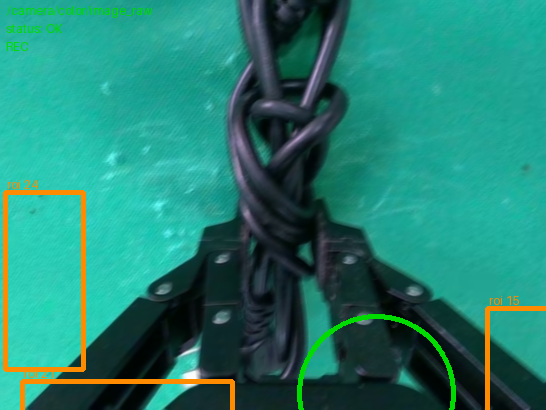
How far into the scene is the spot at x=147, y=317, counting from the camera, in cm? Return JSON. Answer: {"estimate_cm": 9.5}
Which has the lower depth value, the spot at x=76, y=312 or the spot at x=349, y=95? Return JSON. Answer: {"estimate": "spot at x=349, y=95"}
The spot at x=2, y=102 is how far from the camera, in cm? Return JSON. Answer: {"estimate_cm": 16.1}
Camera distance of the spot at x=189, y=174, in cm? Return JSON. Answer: {"estimate_cm": 17.2}
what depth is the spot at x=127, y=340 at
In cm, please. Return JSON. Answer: {"estimate_cm": 8.7}
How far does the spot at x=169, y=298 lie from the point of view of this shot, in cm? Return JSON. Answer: {"estimate_cm": 10.2}
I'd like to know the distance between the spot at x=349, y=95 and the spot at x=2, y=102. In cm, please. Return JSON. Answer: {"estimate_cm": 15.3}
